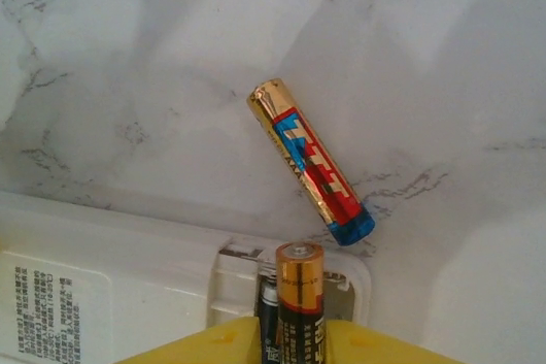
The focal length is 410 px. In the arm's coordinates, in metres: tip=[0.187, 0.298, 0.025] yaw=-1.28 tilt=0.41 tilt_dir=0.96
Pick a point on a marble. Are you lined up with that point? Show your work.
Marble: at (496, 57)
Where the gripper would land: (292, 339)
Offset right in the image ≈ 0.042 m
Offset up in the image ≈ 0.065 m
Image right, in the arm's axes = (cos(yaw), sin(yaw)) = (cos(-1.28), sin(-1.28)) = (0.287, -0.958)
Image up, in the arm's axes = (-sin(yaw), cos(yaw)) = (0.958, 0.287)
Move = offset right × image right + offset up × image up = 0.042 × (0.287, -0.958) + 0.065 × (0.958, 0.287) = (0.074, -0.022) m
Target = tip + move = (0.187, 0.298) + (0.074, -0.022) = (0.261, 0.276) m
Length of the move = √(0.074² + (-0.022)²) = 0.077 m
Lined up (within 0.02 m)? 0.077 ≥ 0.02, so no
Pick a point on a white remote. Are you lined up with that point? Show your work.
White remote: at (137, 262)
Where the gripper would land: (292, 339)
Offset right in the image ≈ -0.039 m
Offset up in the image ≈ 0.016 m
Image right, in the arm's axes = (cos(yaw), sin(yaw)) = (cos(-1.28), sin(-1.28)) = (0.287, -0.958)
Image up, in the arm's axes = (-sin(yaw), cos(yaw)) = (0.958, 0.287)
Move = offset right × image right + offset up × image up = -0.039 × (0.287, -0.958) + 0.016 × (0.958, 0.287) = (0.004, 0.042) m
Target = tip + move = (0.187, 0.298) + (0.004, 0.042) = (0.191, 0.340) m
Length of the move = √(0.004² + 0.042²) = 0.042 m
Lined up (within 0.02 m)? 0.042 ≥ 0.02, so no
